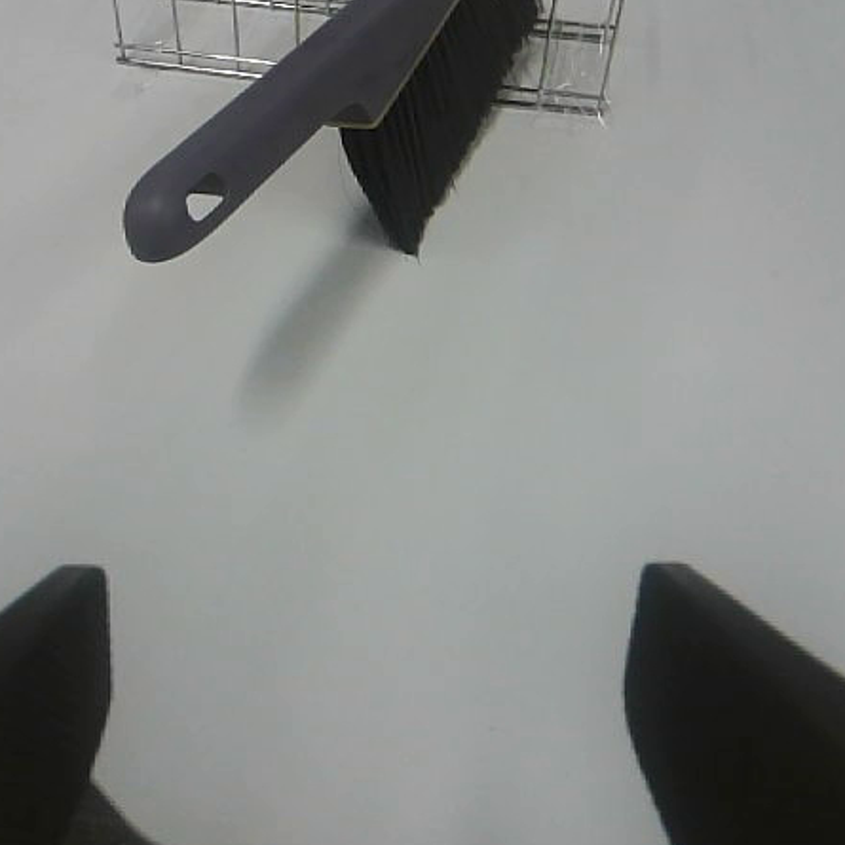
> How far away along the pointing direction is the brush near column 403, row 71 from the gripper fingertips?
A: 124 mm
B: 374 mm
C: 216 mm
B
> Does the brush near column 403, row 71 lie left or right of the jaws?
A: left
B: right
B
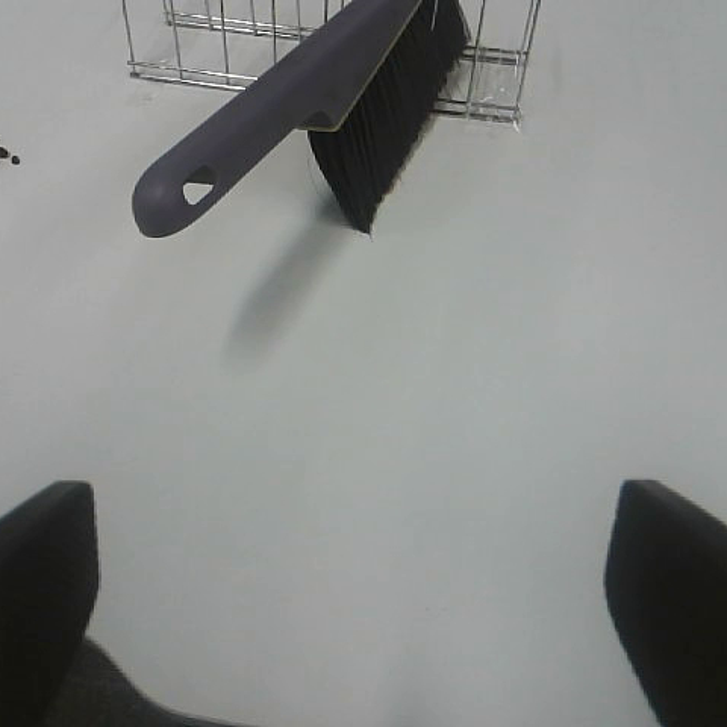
> How far away along the pointing direction is the brush near column 361, row 82 from the gripper fingertips?
A: 221 mm
B: 130 mm
C: 376 mm
C
> Does the brush near column 361, row 82 lie left or right of the jaws?
A: right
B: left
A
